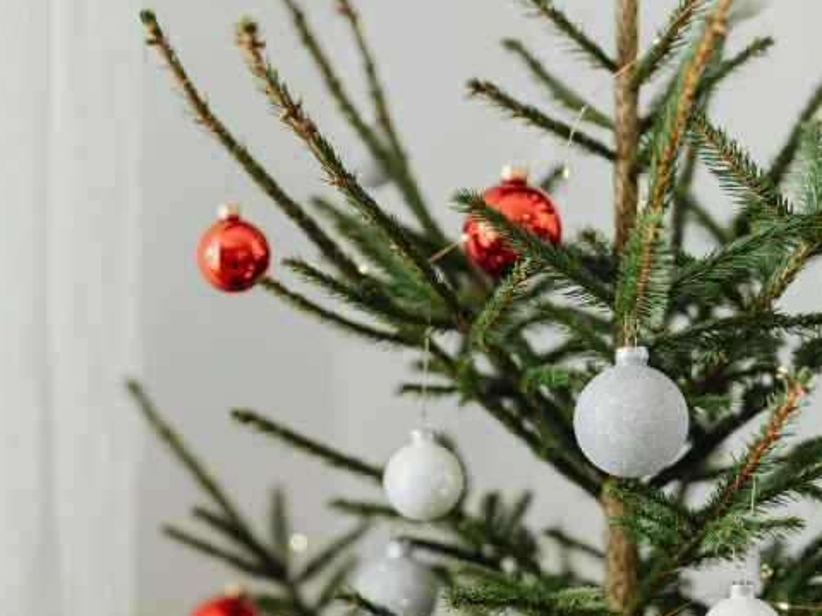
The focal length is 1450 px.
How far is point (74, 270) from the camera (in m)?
1.393
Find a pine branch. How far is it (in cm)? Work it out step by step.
Location: (337, 169)
Edges: (237, 28), (464, 323)
Size in pixels = √((464 - 237)² + (323 - 28)²) = 372 px
Real size ≈ 23.7 cm
Distance = focal length · real size / size in pixels = 1450 · 23.7 / 372 = 92.4 cm
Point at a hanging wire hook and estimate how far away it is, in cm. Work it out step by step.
Location: (424, 369)
Edges: (423, 416), (428, 328)
Size in pixels = √((428 - 423)² + (416 - 328)²) = 88 px
Real size ≈ 6.5 cm
Distance = focal length · real size / size in pixels = 1450 · 6.5 / 88 = 107.1 cm
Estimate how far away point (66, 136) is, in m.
1.364
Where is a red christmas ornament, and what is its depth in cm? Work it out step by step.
Location: (517, 210)
Edges: (476, 263), (537, 189)
Size in pixels = √((537 - 476)² + (263 - 189)²) = 96 px
Real size ≈ 7.3 cm
Distance = focal length · real size / size in pixels = 1450 · 7.3 / 96 = 110.3 cm
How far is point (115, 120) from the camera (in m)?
1.419
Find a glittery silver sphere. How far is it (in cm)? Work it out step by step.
Location: (632, 417)
Edges: (630, 476), (634, 347)
Size in pixels = √((634 - 630)² + (476 - 347)²) = 129 px
Real size ≈ 8.2 cm
Distance = focal length · real size / size in pixels = 1450 · 8.2 / 129 = 92.2 cm
